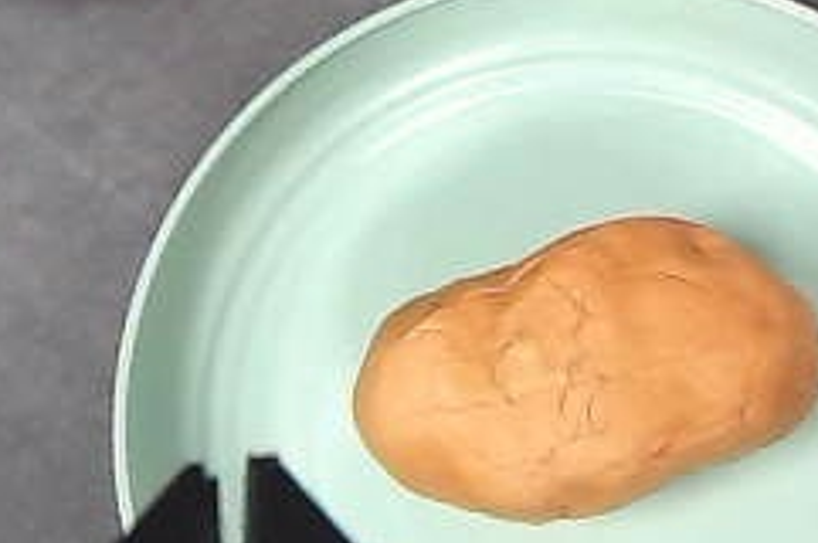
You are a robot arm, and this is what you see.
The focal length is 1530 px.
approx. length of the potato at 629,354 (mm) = 87
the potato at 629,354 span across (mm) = 50
